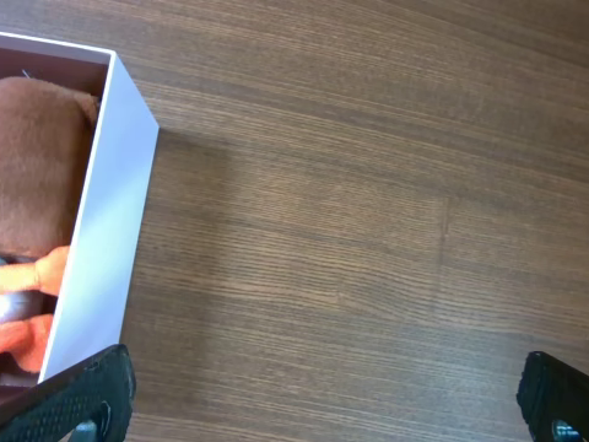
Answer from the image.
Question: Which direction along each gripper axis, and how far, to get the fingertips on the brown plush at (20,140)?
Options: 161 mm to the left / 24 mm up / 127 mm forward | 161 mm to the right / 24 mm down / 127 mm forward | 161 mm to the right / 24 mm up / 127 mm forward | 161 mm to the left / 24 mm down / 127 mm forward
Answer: 161 mm to the left / 24 mm up / 127 mm forward

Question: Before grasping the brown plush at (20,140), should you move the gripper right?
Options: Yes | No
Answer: No

